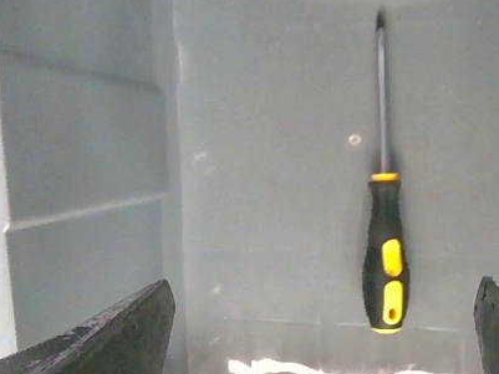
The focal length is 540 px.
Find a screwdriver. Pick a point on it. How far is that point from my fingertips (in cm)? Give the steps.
Where the fingertips would meet: at (322, 293), depth ≈ 14.9 cm
Screwdriver: at (383, 260), depth ≈ 33.6 cm
Forward = object depth - fingertip depth = 33.6 - 14.9 = 18.7 cm
Right of the fingertips ≈ 3.6 cm
Down from the fingertips ≈ 0.0 cm
Straight-line distance = √(forward² + right² + down²) = √(18.7² + 3.6² + 0.0²) = 19.0 cm
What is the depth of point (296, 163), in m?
0.363
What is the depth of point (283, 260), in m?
0.376
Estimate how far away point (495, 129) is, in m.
0.340
